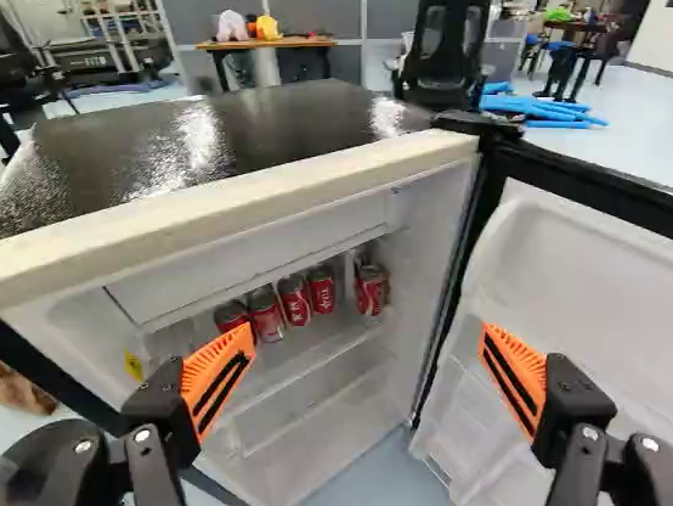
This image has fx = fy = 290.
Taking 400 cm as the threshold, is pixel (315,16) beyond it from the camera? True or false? false
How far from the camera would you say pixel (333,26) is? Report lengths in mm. 2554 mm
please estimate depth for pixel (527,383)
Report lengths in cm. 11.7 cm
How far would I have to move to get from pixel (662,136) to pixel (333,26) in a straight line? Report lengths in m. 3.084 m
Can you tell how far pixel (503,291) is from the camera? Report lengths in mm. 337 mm
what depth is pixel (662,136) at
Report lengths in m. 2.317 m
